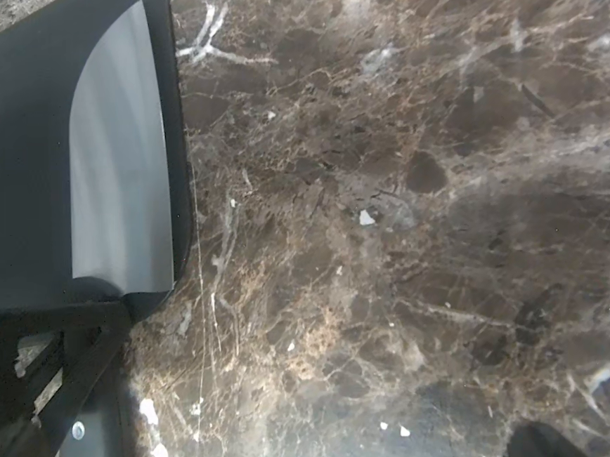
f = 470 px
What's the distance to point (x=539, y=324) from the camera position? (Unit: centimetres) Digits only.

17.3

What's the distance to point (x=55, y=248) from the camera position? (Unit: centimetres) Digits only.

25.4

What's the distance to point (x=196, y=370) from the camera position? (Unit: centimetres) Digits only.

21.6

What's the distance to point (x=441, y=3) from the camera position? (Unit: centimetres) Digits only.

19.2

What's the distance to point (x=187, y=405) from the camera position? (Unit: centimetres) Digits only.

21.6

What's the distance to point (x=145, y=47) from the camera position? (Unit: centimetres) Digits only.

24.4

